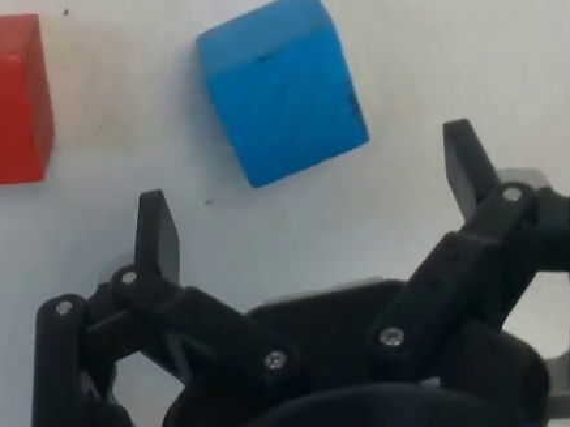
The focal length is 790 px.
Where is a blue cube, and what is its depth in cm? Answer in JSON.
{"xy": [279, 85], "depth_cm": 28.2}
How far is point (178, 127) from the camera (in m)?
0.342
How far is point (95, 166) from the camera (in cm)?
35.0
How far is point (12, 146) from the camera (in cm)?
29.0
